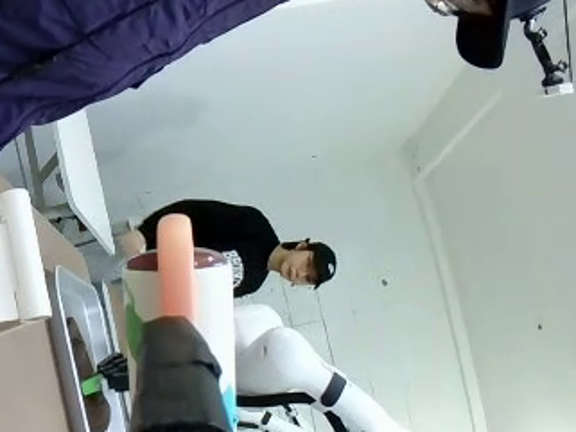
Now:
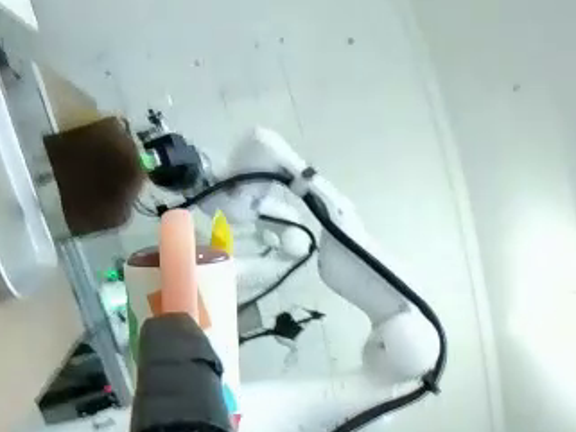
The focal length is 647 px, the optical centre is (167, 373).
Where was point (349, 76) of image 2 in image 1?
[380, 314]
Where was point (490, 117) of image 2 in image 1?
[513, 354]
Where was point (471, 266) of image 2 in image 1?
out of view
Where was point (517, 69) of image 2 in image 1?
[540, 307]
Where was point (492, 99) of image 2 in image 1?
[515, 337]
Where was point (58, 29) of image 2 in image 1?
hidden
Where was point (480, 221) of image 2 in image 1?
out of view
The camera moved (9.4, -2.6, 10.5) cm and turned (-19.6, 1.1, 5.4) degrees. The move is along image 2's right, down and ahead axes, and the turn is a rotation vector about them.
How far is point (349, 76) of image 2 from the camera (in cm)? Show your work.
In image 1: (380, 314)
Lens distortion: too large to triangulate
Estimated depth ≈ 365.1 cm
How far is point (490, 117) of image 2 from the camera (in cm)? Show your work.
In image 1: (513, 354)
Lens distortion: too large to triangulate
Estimated depth ≈ 282.8 cm
